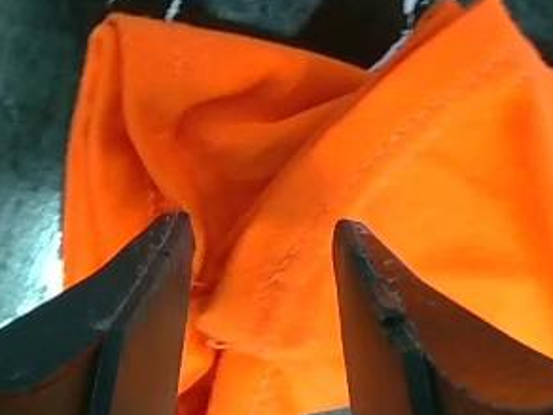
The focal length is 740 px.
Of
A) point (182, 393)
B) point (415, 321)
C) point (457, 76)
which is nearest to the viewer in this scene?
point (415, 321)

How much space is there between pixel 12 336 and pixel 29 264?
0.297 ft

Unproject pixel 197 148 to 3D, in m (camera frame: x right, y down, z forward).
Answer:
(-0.017, -0.013, 0.158)

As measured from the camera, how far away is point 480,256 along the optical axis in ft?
0.57

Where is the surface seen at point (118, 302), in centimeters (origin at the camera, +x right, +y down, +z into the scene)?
(-2.1, 1.2, 9.9)

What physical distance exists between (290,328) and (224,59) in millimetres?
59

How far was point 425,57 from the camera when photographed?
14.6 centimetres

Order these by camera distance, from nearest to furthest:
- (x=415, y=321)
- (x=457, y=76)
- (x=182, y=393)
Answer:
(x=415, y=321) → (x=457, y=76) → (x=182, y=393)

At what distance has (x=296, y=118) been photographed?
15.8 centimetres

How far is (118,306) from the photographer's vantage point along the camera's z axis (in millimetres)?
97

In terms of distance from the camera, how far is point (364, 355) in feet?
0.36

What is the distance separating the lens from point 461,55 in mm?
146

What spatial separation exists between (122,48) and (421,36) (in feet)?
0.20

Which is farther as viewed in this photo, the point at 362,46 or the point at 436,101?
the point at 362,46

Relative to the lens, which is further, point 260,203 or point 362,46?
point 362,46

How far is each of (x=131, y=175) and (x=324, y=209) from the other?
0.04m

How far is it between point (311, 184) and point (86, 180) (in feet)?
0.16

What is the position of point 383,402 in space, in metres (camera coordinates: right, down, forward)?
(0.013, 0.024, 0.094)

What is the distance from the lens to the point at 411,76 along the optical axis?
14.7cm

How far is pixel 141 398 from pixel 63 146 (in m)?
0.08

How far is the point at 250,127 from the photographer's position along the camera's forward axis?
15.8 cm

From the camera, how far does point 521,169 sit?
0.16 metres
